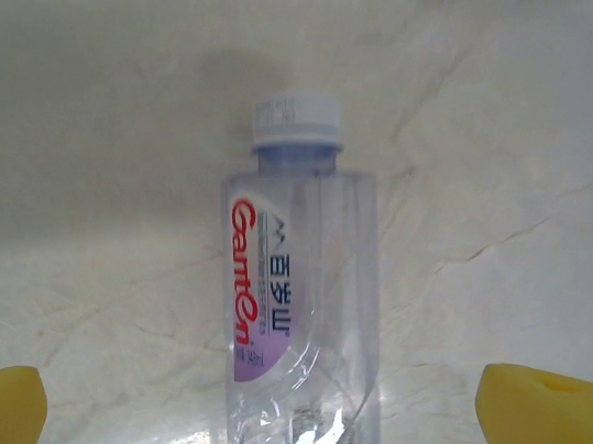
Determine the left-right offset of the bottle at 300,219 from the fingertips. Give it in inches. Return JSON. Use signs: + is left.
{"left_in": -0.5}
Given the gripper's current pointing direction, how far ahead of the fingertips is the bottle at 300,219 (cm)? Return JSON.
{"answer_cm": 5.2}
